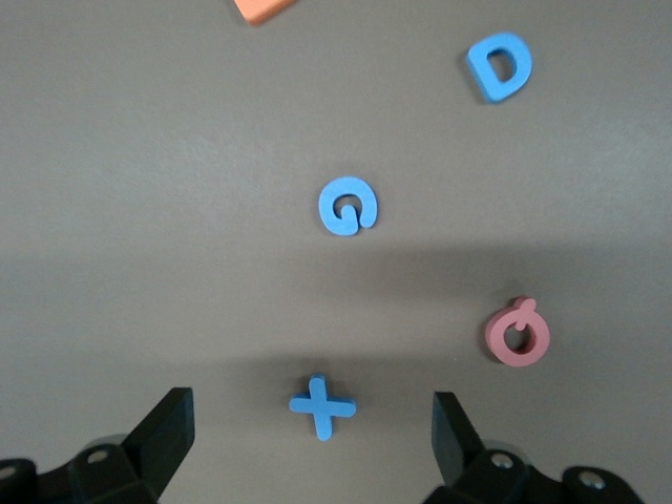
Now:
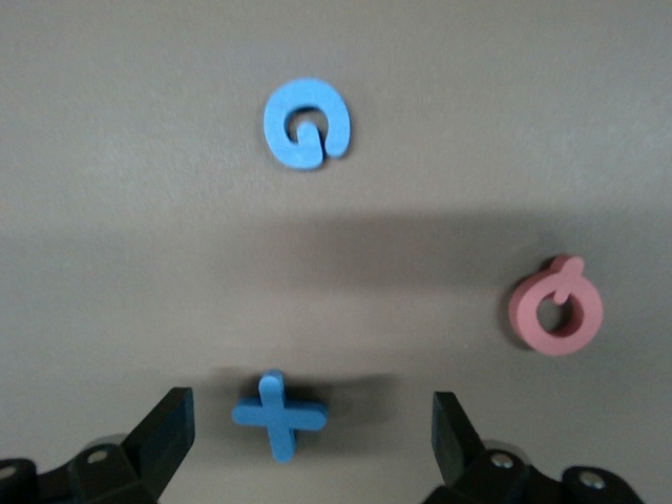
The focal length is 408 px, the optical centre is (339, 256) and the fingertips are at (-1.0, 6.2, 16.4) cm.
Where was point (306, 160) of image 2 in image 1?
[346, 229]
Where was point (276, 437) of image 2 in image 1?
[320, 422]
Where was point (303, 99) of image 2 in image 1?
[346, 190]
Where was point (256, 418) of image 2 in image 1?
[306, 407]
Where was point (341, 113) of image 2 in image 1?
[371, 199]
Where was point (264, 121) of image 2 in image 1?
[318, 203]
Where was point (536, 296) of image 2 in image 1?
[503, 325]
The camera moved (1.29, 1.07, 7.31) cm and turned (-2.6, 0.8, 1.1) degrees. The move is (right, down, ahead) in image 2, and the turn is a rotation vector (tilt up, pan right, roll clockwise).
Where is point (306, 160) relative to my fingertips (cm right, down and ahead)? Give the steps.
Same point in image 1: (346, 229)
Lens distortion: small
Without the rotation = (346, 229) rotated by (2.6, -0.8, -1.1) degrees = (340, 210)
Shift in y = 210 - 160 = 50 px
Pixels from centre = 210 - 256 = -46 px
Depth = (focal length × move down - pixels from centre × move ahead) / shift = (408 × 1.07 - (-46) × 7.31) / 50 = (436.56 - (-336.26)) / 50 = 772.82 / 50 = 15.5 cm
Right of the camera = (x - centre x) × depth / focal length = (306 - 339) × 15.5 / 408 = -1.3 cm
Down from the camera = (y - centre y) × depth / focal length = (160 - 256) × 15.5 / 408 = -3.6 cm
From the fingertips = (right, down, depth) - fingertips = (-1.3, -3.6, 15.5) - (-1.0, 6.2, 16.4) = (-0.3, -9.8, -0.9) cm
Between the fingers? no
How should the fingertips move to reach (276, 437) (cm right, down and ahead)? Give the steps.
Same point in image 1: (320, 422)
Lens distortion: small
Without the rotation = (320, 422) rotated by (2.6, -0.8, -1.1) degrees = (318, 401)
Shift in x = 318 - 276 = 42 px
Pixels from centre = 318 - 339 = -21 px
Depth = (focal length × move right - pixels from centre × move ahead) / shift = (408 × 1.29 - (-21) × 7.31) / 42 = (526.32 - (-153.51)) / 42 = 679.83 / 42 = 16.2 cm
Right of the camera = (x - centre x) × depth / focal length = (276 - 339) × 16.2 / 408 = -2.5 cm
Down from the camera = (y - centre y) × depth / focal length = (437 - 256) × 16.2 / 408 = 7.2 cm
From the fingertips = (right, down, depth) - fingertips = (-2.5, 7.2, 16.2) - (-1.0, 6.2, 16.4) = (-1.5, 1.0, -0.2) cm
Between the fingers? yes
